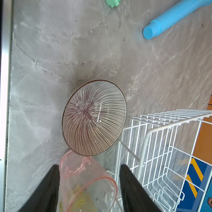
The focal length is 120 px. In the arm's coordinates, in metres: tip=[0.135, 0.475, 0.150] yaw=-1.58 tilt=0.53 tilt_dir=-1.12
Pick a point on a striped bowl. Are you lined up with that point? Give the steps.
Striped bowl: pixel (94, 117)
Going straight down, the gripper lands at: (61, 125)
Gap right in the image ≈ 0.072 m
Gap up in the image ≈ -0.011 m (measured parallel to the ground, though from here the point appears above the landing spot)
Image right, in the arm's axes = (cos(yaw), sin(yaw)) = (cos(-1.58), sin(-1.58)) = (-0.009, -1.000)
Image up, in the arm's axes = (-sin(yaw), cos(yaw)) = (1.000, -0.009)
Move = gap right × image right + gap up × image up = 0.072 × (-0.009, -1.000) + (-0.011) × (1.000, -0.009) = (-0.012, -0.072) m
New position = tip + move = (0.135, 0.475) + (-0.012, -0.072) = (0.123, 0.403) m
Distance to move = √((-0.012)² + (-0.072)²) = 0.073 m
Lined up (within 0.02 m)? 0.073 ≥ 0.02, so no
